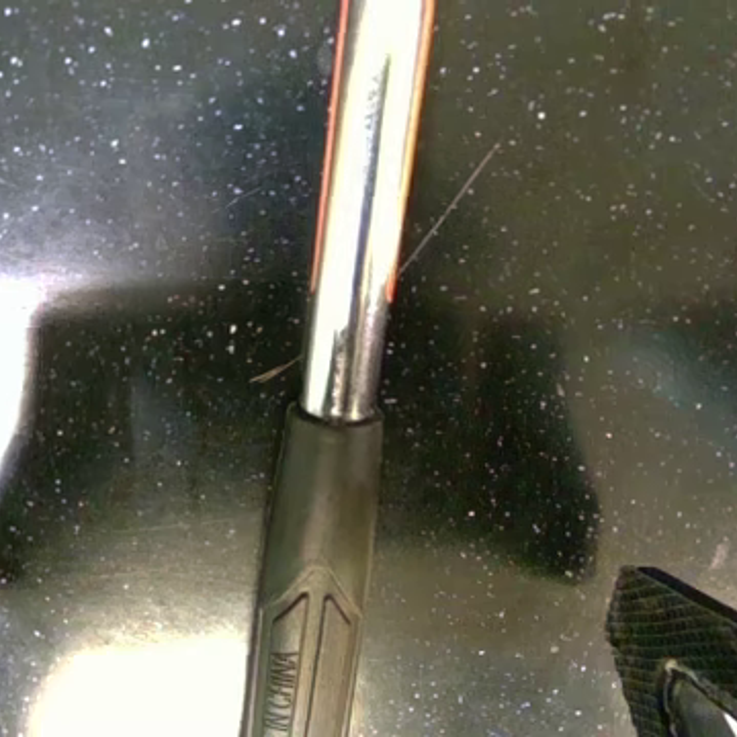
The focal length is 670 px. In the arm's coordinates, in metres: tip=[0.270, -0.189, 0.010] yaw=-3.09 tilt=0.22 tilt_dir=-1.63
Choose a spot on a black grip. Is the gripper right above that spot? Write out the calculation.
Black grip: at (308, 574)
Spot straight below the gripper: (301, 580)
Offset right in the image ≈ 0.000 m
Offset up in the image ≈ 0.005 m
Image right, in the arm's axes = (cos(yaw), sin(yaw)) = (cos(-3.09), sin(-3.09)) = (-0.999, -0.052)
Image up, in the arm's axes = (-sin(yaw), cos(yaw)) = (0.052, -0.999)
Move = offset right × image right + offset up × image up = 0.000 × (-0.999, -0.052) + 0.005 × (0.052, -0.999) = (0.000, -0.005) m
Target = tip + move = (0.270, -0.189) + (0.000, -0.005) = (0.270, -0.194) m
Distance to move = √(0.000² + (-0.005)²) = 0.005 m
Lined up (within 0.02 m)? 0.005 < 0.02, so yes
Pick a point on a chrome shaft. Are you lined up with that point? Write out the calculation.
Chrome shaft: at (365, 185)
Spot straight below the gripper: (301, 580)
Offset right in the image ≈ 0.007 m
Offset up in the image ≈ 0.057 m
Image right, in the arm's axes = (cos(yaw), sin(yaw)) = (cos(-3.09), sin(-3.09)) = (-0.999, -0.052)
Image up, in the arm's axes = (-sin(yaw), cos(yaw)) = (0.052, -0.999)
Move = offset right × image right + offset up × image up = 0.007 × (-0.999, -0.052) + 0.057 × (0.052, -0.999) = (-0.004, -0.057) m
Target = tip + move = (0.270, -0.189) + (-0.004, -0.057) = (0.266, -0.246) m
Distance to move = √((-0.004)² + (-0.057)²) = 0.057 m
Lined up (within 0.02 m)? 0.057 ≥ 0.02, so no
